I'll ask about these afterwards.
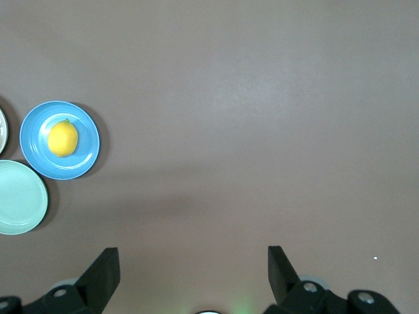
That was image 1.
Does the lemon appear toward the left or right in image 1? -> left
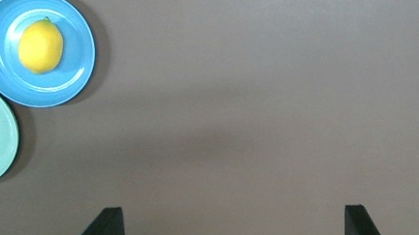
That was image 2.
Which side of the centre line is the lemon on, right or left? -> left
